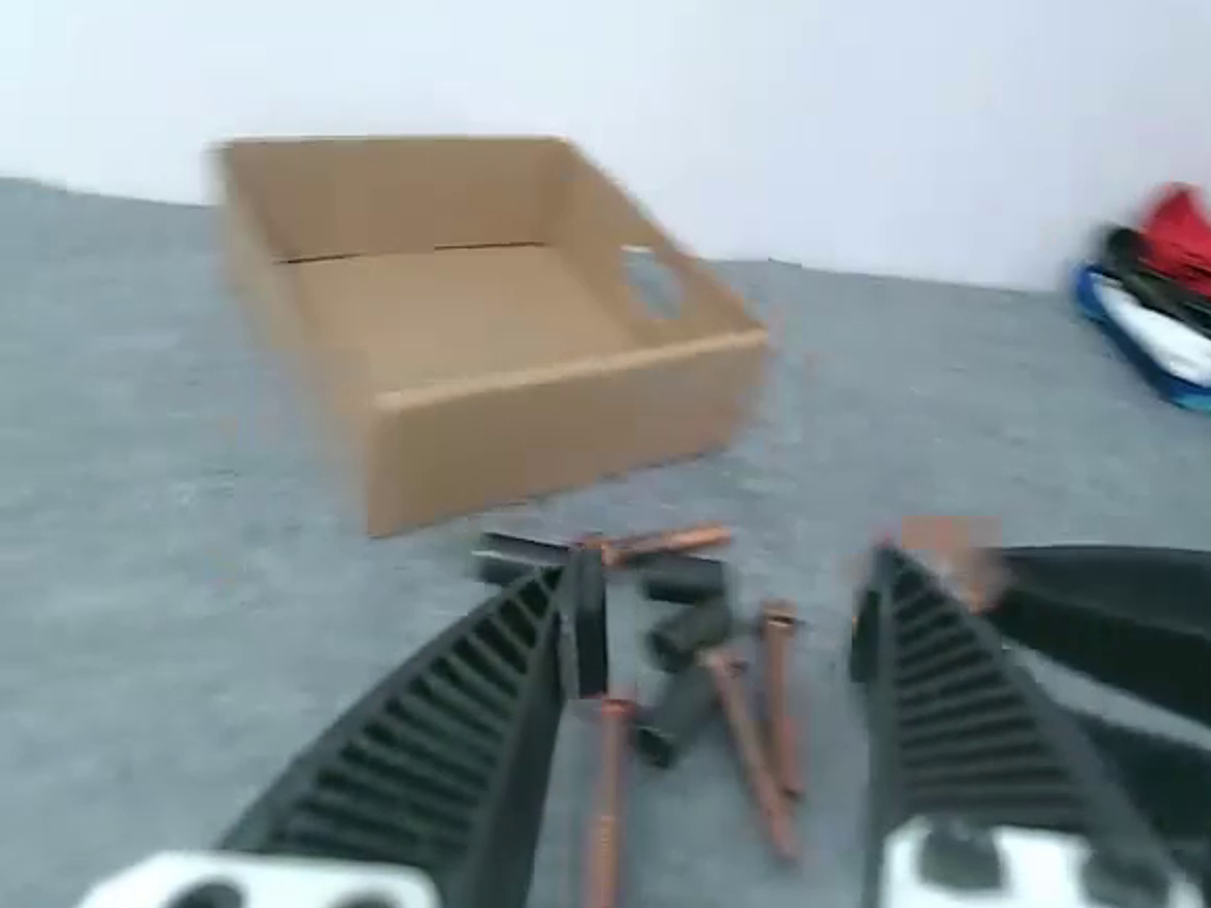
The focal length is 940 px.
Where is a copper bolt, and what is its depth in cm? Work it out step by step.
Position in the image: (721, 664)
Endpoints: (714, 650), (794, 858)
Size in pixels = √((794 − 714)² + (858 − 650)²) = 223 px
Real size ≈ 7.3 cm
Depth = focal length × real size / size in pixels = 940 × 7.3 / 223 = 30.8 cm
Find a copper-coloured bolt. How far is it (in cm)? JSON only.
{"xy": [614, 712], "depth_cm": 31.4}
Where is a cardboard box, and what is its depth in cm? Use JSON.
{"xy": [452, 280], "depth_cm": 49.7}
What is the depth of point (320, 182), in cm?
44.9
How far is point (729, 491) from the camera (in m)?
0.436
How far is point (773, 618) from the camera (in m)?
0.368
